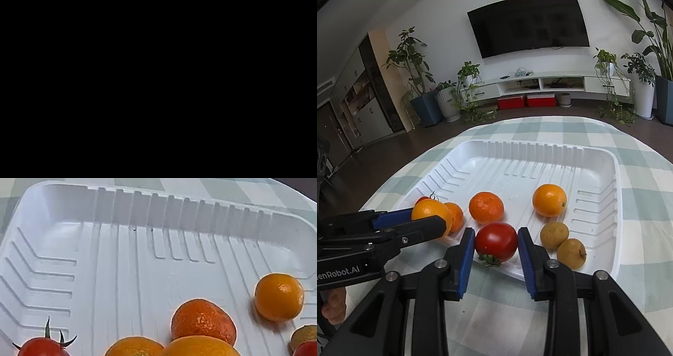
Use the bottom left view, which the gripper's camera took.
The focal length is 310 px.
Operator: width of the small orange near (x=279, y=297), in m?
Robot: ~0.039 m
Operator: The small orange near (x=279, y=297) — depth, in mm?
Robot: ~221 mm
